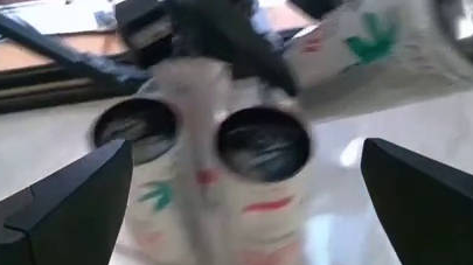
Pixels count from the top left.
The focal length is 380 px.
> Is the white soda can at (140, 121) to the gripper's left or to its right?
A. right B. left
B
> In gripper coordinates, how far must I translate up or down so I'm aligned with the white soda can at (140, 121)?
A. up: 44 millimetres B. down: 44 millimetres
B
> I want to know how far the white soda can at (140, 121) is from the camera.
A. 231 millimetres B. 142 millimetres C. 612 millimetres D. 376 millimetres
A
